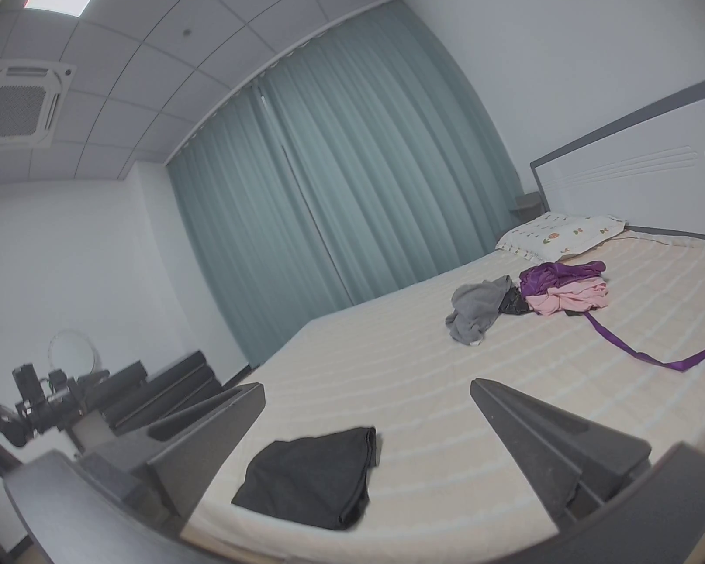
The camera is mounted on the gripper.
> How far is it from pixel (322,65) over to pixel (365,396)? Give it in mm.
They're about 2501 mm apart.
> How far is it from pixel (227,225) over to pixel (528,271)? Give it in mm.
They're about 2524 mm apart.
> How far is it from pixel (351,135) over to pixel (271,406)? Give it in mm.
They're about 1917 mm apart.
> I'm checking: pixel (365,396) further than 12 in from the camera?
yes
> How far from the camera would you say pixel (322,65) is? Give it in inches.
The camera is 61.1 in from pixel (322,65).
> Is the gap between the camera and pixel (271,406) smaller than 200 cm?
yes
